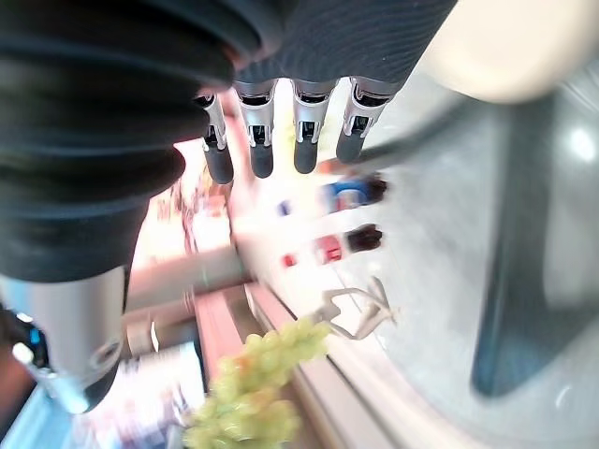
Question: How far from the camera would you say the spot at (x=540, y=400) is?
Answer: 425 millimetres

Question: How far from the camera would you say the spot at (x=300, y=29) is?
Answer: 61 millimetres

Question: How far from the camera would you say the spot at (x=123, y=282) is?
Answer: 97 millimetres

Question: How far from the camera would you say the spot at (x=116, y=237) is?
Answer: 64 millimetres

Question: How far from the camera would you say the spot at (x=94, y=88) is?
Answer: 42 millimetres

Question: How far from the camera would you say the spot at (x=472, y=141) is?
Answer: 439 millimetres

